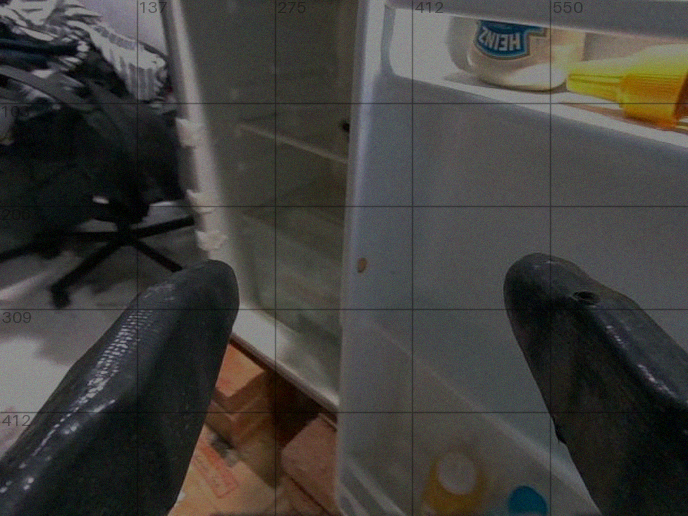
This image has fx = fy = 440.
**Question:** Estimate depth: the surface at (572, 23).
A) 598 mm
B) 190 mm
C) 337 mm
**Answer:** B

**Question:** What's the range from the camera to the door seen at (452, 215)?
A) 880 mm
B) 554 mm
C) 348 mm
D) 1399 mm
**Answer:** C

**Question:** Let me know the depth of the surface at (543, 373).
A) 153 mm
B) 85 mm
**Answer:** B

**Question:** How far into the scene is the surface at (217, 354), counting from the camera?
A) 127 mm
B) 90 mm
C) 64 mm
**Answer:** B

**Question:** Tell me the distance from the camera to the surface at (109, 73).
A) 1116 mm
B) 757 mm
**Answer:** A

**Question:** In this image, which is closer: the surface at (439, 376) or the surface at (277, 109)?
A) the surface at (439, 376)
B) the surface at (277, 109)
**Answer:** A

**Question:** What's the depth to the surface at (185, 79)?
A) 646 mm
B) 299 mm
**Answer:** A

